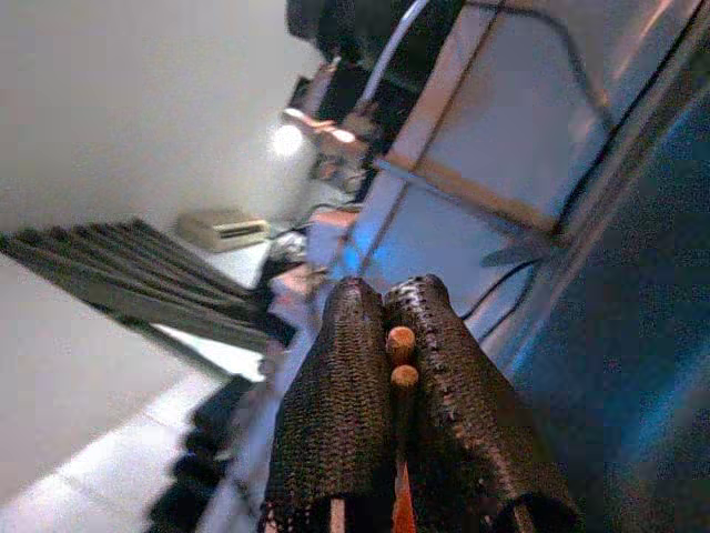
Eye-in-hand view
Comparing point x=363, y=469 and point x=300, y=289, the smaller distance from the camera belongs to point x=363, y=469.
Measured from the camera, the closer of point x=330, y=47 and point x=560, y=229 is point x=560, y=229.
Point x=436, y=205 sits 557 mm from the camera.
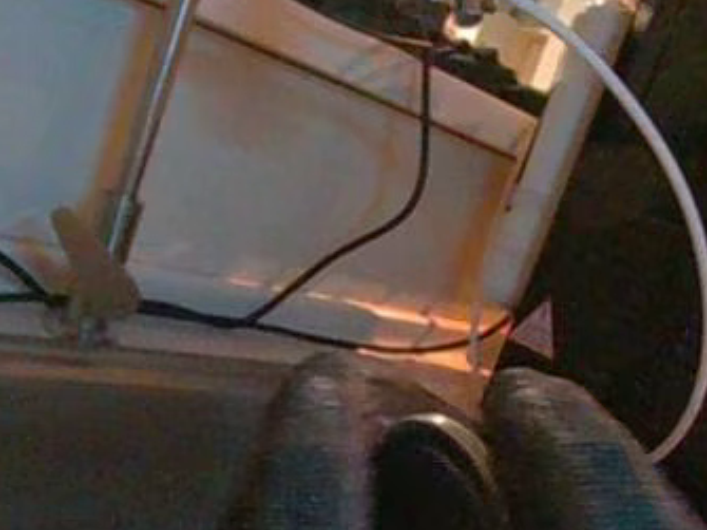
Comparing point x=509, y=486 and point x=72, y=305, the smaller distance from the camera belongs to point x=509, y=486.
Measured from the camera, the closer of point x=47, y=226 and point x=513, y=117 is point x=47, y=226.
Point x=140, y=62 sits 516 mm from the camera.
